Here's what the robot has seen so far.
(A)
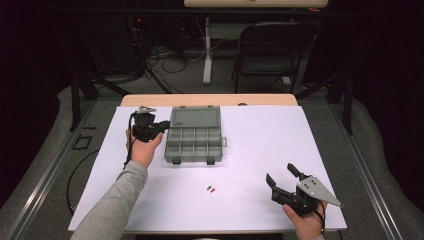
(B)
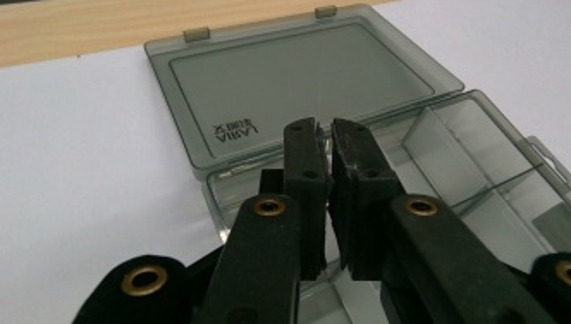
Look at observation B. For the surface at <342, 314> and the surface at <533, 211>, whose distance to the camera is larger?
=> the surface at <533, 211>
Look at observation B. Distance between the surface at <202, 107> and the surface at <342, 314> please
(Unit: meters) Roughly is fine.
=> 0.15 meters
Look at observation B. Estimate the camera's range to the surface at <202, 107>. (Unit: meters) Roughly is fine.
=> 0.25 meters
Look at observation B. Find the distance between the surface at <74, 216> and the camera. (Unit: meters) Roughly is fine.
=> 0.21 meters
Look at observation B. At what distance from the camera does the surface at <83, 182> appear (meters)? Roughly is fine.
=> 0.22 meters
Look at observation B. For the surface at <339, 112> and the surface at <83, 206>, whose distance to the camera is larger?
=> the surface at <339, 112>
